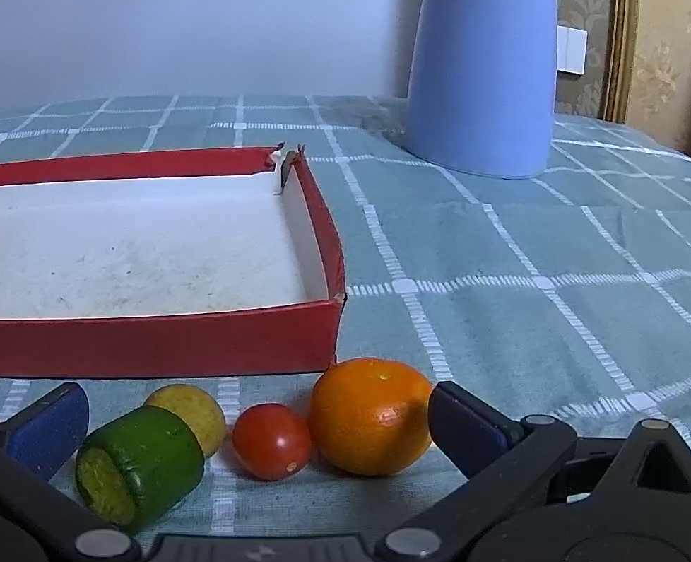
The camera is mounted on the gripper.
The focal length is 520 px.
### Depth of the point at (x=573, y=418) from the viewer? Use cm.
19.1 cm

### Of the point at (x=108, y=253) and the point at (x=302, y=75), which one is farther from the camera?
the point at (x=302, y=75)

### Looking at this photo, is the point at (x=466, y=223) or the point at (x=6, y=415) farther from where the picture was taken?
the point at (x=466, y=223)

